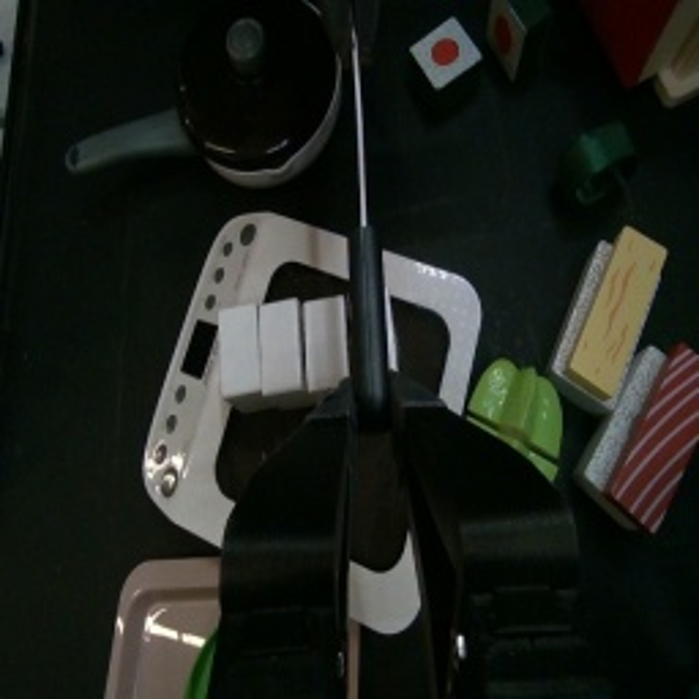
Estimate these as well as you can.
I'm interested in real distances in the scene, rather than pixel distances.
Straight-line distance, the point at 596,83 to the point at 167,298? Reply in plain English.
The segment joining the point at 596,83 and the point at 167,298 has a length of 35.1 centimeters.
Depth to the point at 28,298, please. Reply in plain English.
In camera coordinates, the point at 28,298 has a depth of 33.8 centimeters.
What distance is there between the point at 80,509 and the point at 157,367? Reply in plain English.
Between the point at 80,509 and the point at 157,367, the distance is 8.7 centimeters.
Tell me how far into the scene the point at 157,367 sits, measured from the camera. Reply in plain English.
The photo places the point at 157,367 at a depth of 31.1 centimeters.
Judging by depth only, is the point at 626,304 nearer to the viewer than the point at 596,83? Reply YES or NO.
YES
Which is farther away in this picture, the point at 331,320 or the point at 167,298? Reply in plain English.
Between the point at 167,298 and the point at 331,320, the one that lies farther from the camera is the point at 167,298.
